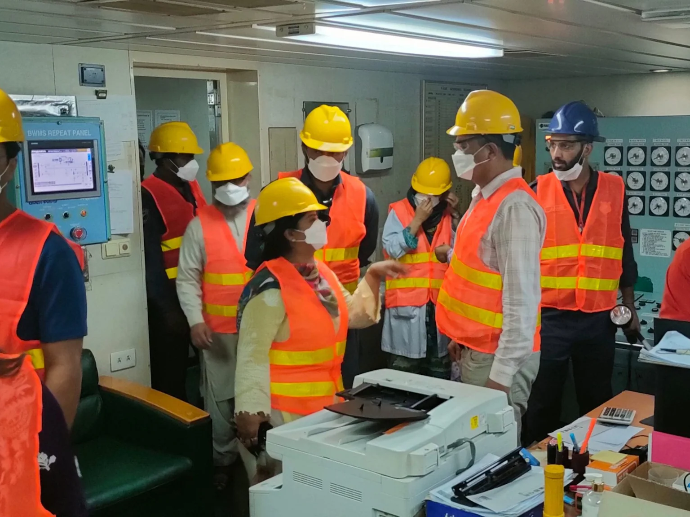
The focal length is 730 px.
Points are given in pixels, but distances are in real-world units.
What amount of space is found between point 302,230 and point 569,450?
108 cm

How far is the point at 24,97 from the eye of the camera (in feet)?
9.65

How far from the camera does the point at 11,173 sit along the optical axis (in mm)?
2224

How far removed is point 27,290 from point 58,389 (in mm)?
394

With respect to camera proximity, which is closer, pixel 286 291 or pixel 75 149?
pixel 286 291

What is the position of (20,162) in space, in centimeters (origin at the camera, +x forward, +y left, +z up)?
(285, 124, 37)

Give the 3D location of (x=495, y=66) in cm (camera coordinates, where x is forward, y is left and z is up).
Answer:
(452, -95, 121)

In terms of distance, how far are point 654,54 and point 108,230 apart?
2.88m

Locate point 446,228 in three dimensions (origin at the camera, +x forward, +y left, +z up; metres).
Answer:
(4.09, -0.58, 0.17)

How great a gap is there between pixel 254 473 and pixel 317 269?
0.79 m

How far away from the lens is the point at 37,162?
2.90 m

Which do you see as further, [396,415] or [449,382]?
[449,382]

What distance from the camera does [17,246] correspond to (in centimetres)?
217

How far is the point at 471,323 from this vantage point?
2598 millimetres

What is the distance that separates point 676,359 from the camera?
1777mm

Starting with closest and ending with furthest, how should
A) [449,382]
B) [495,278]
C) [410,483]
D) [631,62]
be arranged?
1. [410,483]
2. [449,382]
3. [495,278]
4. [631,62]

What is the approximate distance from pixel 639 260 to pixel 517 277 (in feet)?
8.13

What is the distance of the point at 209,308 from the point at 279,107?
128cm

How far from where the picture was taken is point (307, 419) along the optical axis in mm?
1884

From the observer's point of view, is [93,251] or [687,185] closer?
[93,251]

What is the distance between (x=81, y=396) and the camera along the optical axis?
3.14m

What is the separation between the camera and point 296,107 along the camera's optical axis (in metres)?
4.20

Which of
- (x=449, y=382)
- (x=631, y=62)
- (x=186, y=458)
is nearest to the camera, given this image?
(x=449, y=382)
